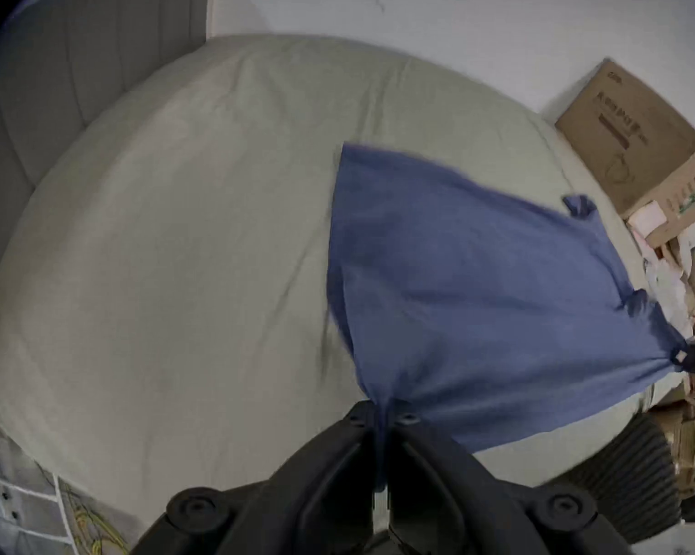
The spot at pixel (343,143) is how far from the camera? 0.309m
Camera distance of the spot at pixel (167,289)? 0.185m
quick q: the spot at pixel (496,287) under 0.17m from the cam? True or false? false
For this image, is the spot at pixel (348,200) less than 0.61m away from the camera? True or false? true
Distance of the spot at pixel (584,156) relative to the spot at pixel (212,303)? 1.280m
